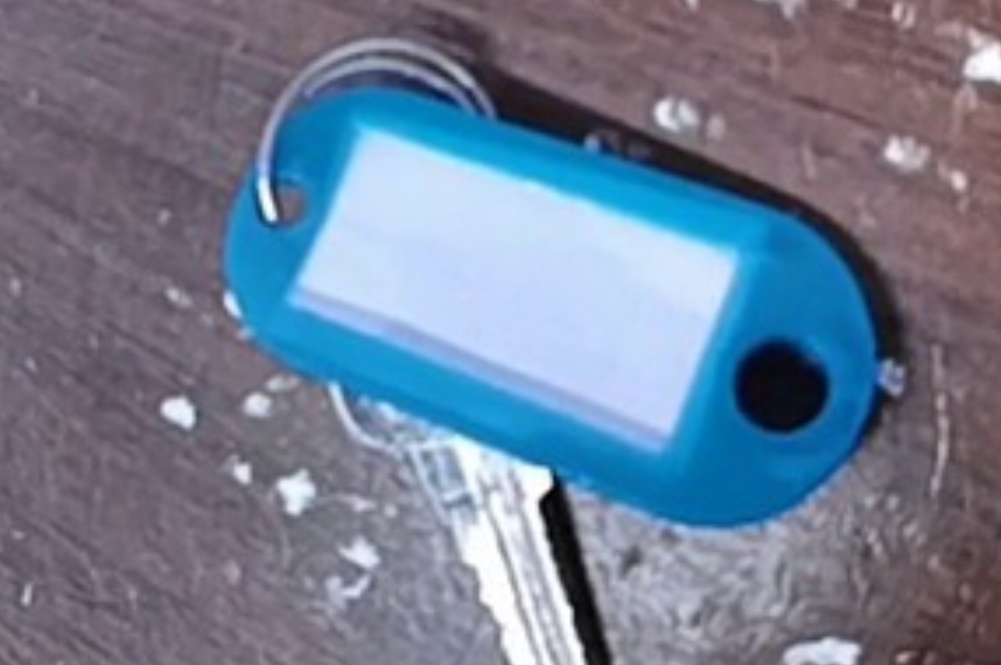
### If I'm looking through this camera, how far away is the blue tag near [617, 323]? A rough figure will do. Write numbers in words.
three inches

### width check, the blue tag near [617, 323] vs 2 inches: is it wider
nope

